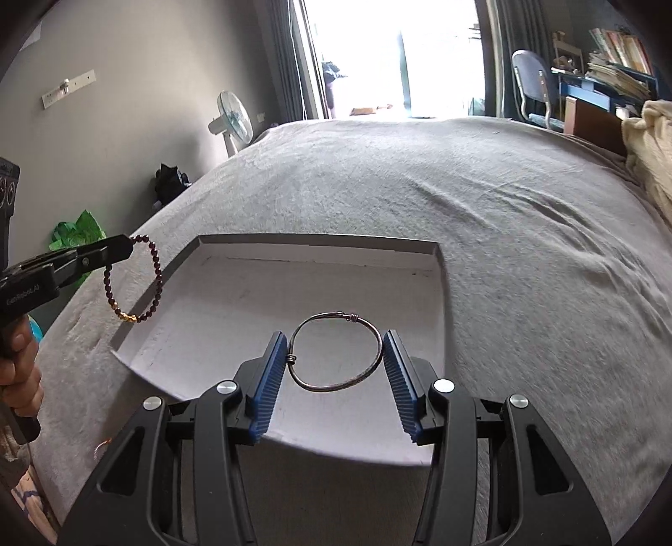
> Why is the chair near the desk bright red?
It isn't red; it's bluish-grey.
> the depth at pixel (332, 347)?
0.204 m
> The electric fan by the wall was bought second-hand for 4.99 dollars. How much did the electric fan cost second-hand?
4.99 dollars
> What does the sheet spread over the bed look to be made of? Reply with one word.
Fabric
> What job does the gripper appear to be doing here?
It seems to be picking up or placing jewellery at a shallow white box on a bed.
